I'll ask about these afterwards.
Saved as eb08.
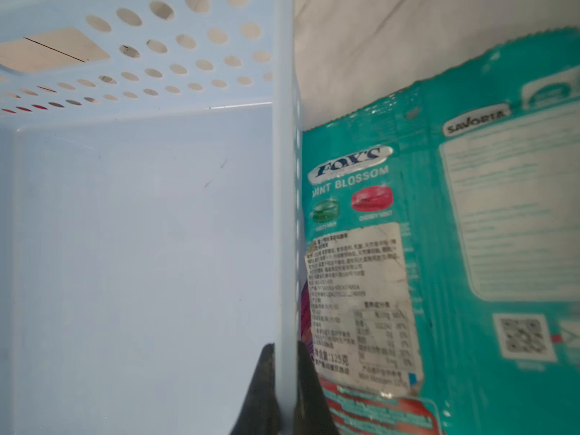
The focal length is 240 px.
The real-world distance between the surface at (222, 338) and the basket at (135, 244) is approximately 0.08 m.
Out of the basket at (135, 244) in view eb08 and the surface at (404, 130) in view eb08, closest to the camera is the surface at (404, 130) in view eb08.
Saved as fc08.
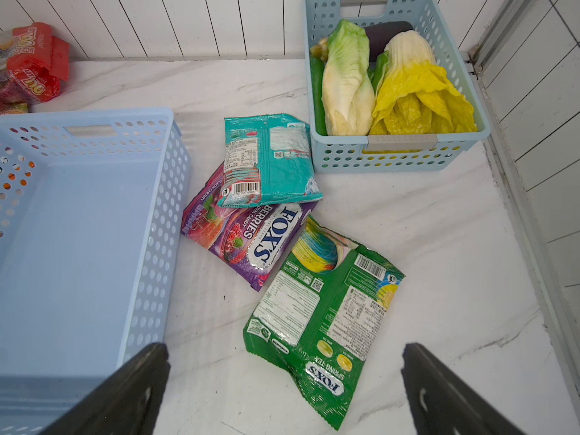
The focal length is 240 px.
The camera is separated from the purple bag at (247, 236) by 0.31 m.
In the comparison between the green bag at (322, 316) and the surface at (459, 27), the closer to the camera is the green bag at (322, 316).
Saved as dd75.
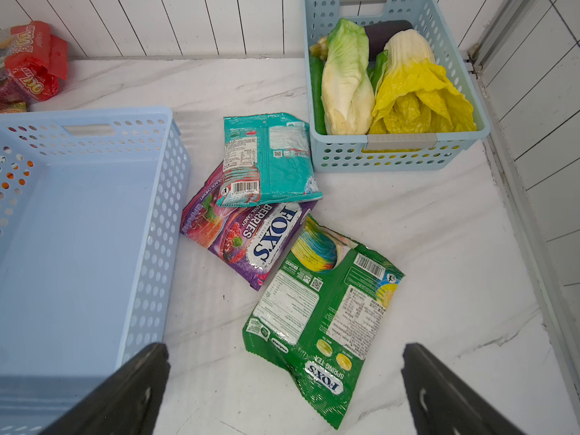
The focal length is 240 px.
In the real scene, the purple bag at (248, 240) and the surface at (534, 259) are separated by 0.40 m, point to point.
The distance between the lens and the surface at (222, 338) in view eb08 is 0.15 m.
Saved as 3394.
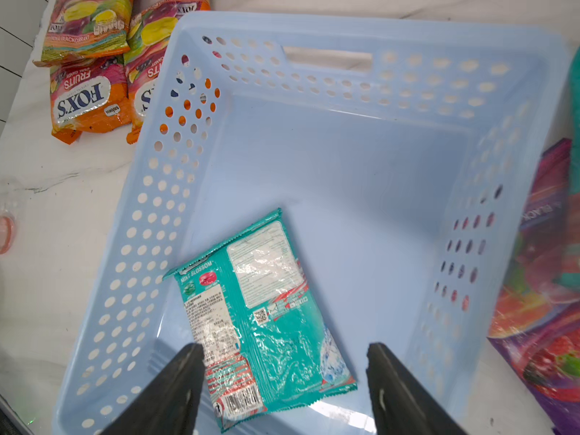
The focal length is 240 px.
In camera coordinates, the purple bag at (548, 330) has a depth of 0.16 m.
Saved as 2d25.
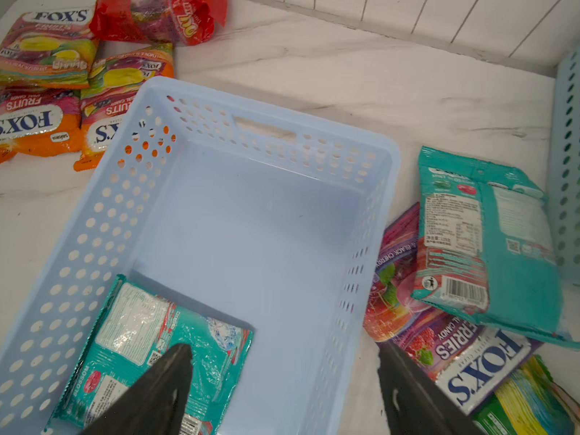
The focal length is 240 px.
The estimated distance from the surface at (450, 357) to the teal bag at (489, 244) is 0.10 m.
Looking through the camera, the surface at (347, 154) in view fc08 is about 0.32 m away.
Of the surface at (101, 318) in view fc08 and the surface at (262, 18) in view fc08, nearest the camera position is the surface at (101, 318) in view fc08.
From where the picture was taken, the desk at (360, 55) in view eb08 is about 0.13 m away.
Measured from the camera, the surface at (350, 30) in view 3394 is 0.15 m away.
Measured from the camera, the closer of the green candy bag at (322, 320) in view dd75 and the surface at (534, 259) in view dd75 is the green candy bag at (322, 320) in view dd75.
